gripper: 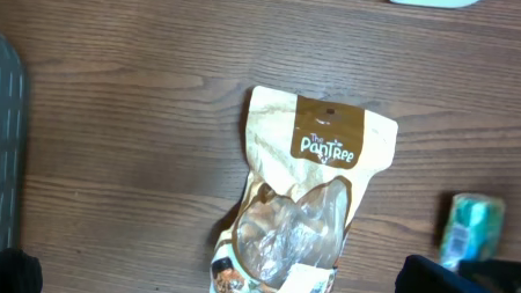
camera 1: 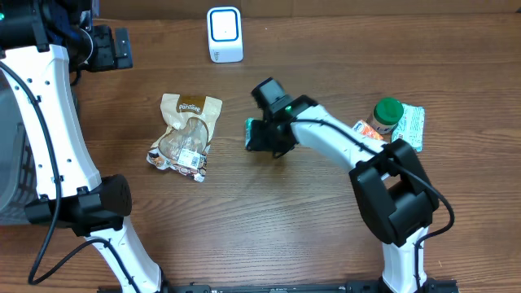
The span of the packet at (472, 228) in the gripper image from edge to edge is 5 centimetres.
